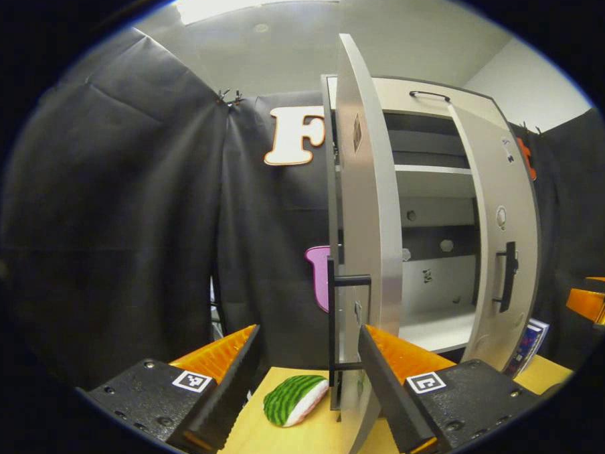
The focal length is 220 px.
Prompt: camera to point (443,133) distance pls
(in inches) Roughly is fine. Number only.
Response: 16

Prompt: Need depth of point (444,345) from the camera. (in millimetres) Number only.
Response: 337

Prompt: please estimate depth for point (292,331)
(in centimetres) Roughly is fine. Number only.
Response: 67

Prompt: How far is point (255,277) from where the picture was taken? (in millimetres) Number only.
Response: 674

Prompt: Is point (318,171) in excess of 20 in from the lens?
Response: yes

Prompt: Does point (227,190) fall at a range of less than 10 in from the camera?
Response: no

